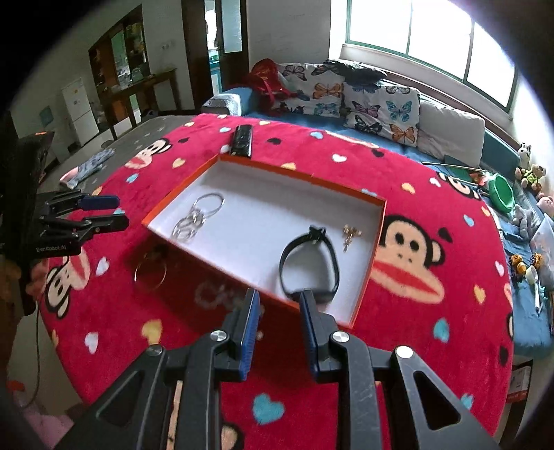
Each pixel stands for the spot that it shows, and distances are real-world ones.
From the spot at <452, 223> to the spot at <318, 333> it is 37.4 centimeters.
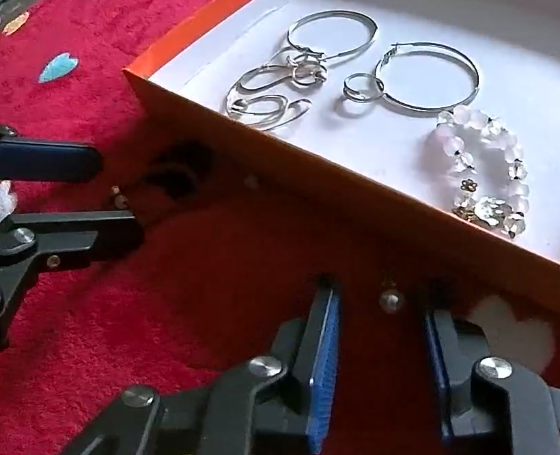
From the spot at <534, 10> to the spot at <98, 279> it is 26.3 centimeters.
